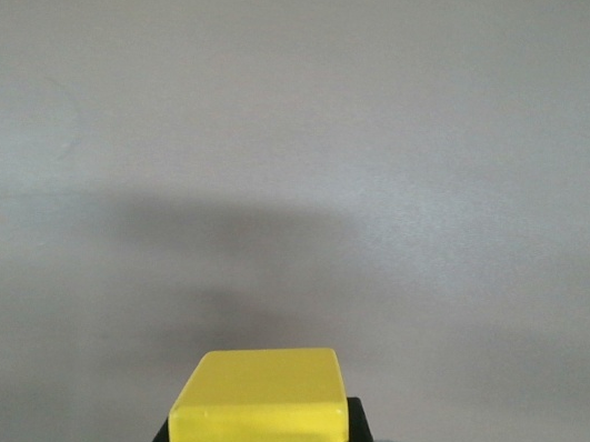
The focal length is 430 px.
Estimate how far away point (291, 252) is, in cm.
30.1
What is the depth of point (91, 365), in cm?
31.7
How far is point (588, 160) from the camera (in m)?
0.284
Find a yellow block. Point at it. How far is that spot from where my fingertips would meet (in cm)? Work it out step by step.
Where the fingertips would meet: at (268, 418), depth: about 16.4 cm
Yellow block: at (258, 418), depth: about 11.6 cm
Ahead = object depth - fingertip depth = 11.6 - 16.4 = -4.8 cm
Right of the fingertips: about 0.0 cm
Down from the fingertips: about -1.7 cm
Straight-line distance = sqrt(ahead^2 + right^2 + down^2) = sqrt((-4.8)^2 + 0.0^2 + (-1.7)^2) = 5.1 cm
